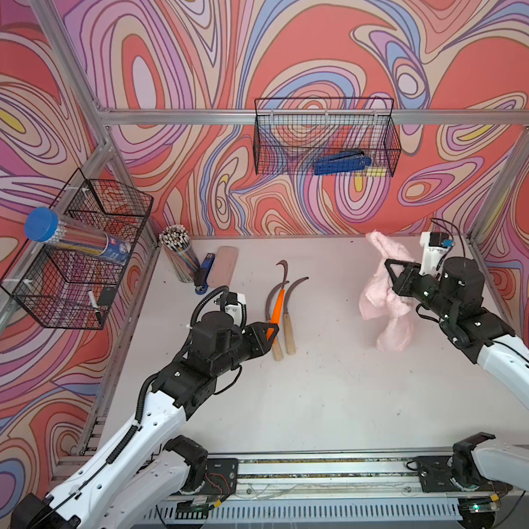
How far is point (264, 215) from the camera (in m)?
1.197
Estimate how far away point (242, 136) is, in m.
0.971
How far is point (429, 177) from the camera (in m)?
1.085
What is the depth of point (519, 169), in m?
1.016
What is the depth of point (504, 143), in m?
0.986
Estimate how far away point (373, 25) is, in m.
0.775
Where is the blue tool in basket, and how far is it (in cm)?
(358, 161), 87.5 cm
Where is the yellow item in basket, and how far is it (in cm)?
(372, 172), 86.0 cm
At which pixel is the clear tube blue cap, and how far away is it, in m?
(42, 224), 0.635 m
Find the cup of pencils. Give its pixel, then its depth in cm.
(175, 241), 96.6 cm
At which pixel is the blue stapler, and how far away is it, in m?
(208, 259), 1.117 m
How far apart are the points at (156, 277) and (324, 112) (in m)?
0.737
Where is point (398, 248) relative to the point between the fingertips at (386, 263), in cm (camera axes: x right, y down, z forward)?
2.4, -3.5, -1.6
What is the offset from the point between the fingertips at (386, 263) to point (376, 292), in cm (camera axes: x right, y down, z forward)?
-3.1, 6.4, -3.0
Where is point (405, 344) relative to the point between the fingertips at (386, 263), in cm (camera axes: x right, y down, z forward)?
5.4, 19.2, 3.1
